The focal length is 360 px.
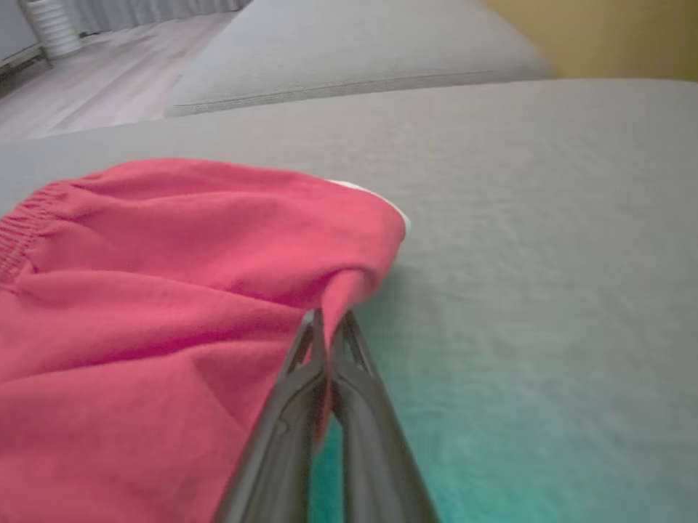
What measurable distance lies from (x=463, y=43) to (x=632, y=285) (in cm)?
46.3

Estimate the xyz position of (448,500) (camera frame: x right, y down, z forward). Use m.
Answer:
(0.028, 0.066, 0.095)

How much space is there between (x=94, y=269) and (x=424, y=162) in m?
0.173

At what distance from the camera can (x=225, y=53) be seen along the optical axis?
0.555 m

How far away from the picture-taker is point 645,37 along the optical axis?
1.379 ft

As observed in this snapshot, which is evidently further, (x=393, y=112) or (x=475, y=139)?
(x=393, y=112)

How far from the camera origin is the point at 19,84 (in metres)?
2.131

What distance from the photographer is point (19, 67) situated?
232.5 cm

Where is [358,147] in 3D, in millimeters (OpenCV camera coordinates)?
(5, -71, 233)

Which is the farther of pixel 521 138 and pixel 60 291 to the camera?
pixel 521 138

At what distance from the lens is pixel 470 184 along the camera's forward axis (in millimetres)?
195

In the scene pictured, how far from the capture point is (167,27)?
110.81 inches

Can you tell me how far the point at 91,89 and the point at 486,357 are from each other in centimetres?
238.1

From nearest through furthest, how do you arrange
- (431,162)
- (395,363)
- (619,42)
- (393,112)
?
(395,363), (431,162), (393,112), (619,42)

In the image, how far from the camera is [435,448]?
0.342ft

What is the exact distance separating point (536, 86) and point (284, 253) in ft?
0.978

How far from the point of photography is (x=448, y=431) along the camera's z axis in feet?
0.353

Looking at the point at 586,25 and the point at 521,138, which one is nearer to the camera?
the point at 521,138

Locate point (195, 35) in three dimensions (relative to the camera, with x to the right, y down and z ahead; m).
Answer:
(-1.045, -1.541, 2.467)

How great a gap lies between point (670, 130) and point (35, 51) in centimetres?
326.6

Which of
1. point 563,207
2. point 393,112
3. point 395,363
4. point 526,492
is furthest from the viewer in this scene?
point 393,112

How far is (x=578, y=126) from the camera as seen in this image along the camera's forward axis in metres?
0.242

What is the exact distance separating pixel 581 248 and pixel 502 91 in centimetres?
19.3
